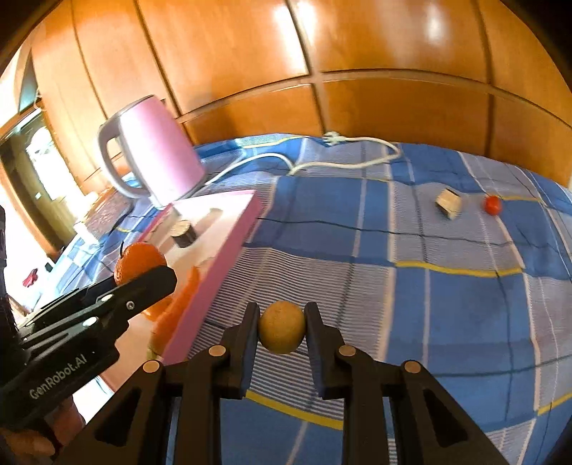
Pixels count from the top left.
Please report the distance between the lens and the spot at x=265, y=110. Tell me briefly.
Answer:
Somewhere near 42.4cm.
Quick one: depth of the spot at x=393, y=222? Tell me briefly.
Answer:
23.6cm, roughly.
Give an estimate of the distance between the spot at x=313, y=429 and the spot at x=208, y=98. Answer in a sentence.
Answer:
The distance is about 62.6cm.
